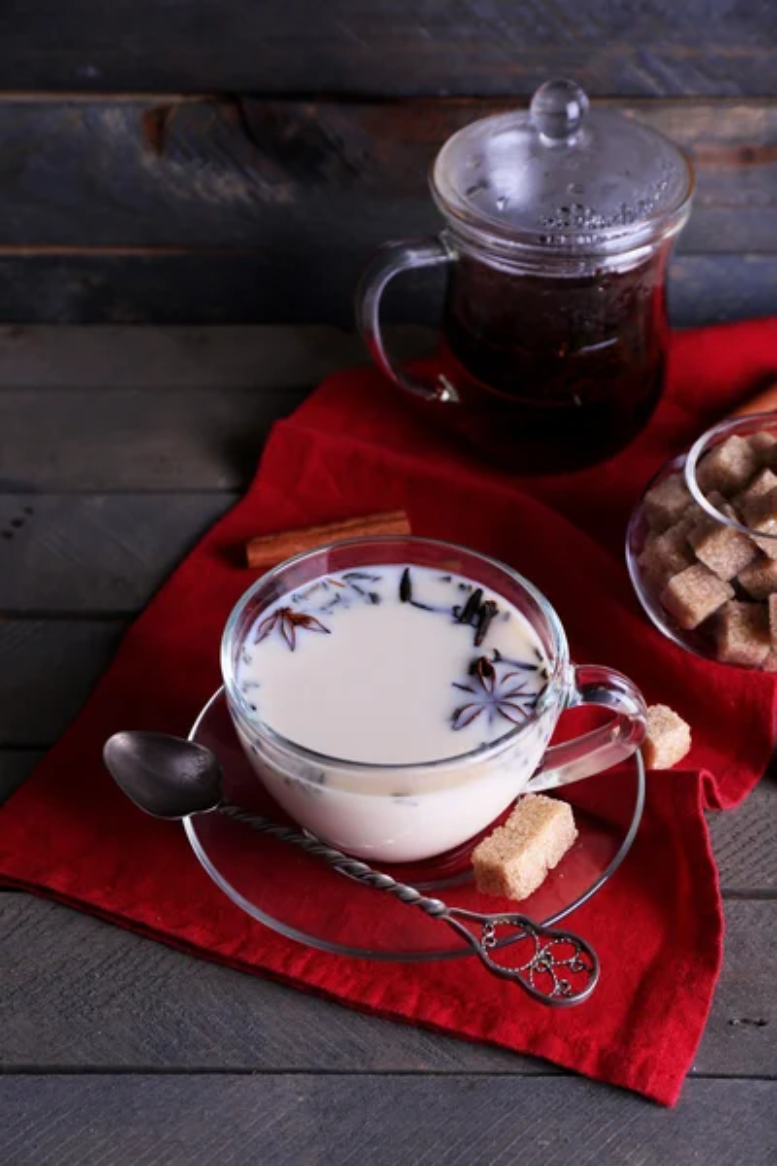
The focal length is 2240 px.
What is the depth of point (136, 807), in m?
0.70
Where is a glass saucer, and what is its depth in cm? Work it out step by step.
Location: (373, 910)
Edges: (195, 852), (614, 871)
Size in pixels = √((614 - 195)² + (871 - 852)²) = 419 px
True size ≈ 12.4 cm
Depth = focal length × true size / size in pixels = 2240 × 12.4 / 419 = 66.3 cm
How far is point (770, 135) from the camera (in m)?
0.87
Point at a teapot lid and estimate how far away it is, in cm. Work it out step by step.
Location: (562, 177)
Edges: (434, 170), (692, 183)
Size in pixels = √((692 - 434)² + (183 - 170)²) = 258 px
True size ≈ 8.9 cm
Depth = focal length × true size / size in pixels = 2240 × 8.9 / 258 = 77.3 cm
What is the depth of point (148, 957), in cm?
66.6
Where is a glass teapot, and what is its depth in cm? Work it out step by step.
Location: (546, 282)
Edges: (511, 469), (577, 88)
Size in pixels = √((577 - 511)² + (469 - 88)²) = 387 px
True size ≈ 13.4 cm
Depth = focal length × true size / size in pixels = 2240 × 13.4 / 387 = 77.6 cm
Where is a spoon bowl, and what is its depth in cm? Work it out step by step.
Location: (164, 774)
Edges: (103, 749), (222, 795)
Size in pixels = √((222 - 103)² + (795 - 749)²) = 128 px
True size ≈ 3.9 cm
Depth = focal length × true size / size in pixels = 2240 × 3.9 / 128 = 68.2 cm
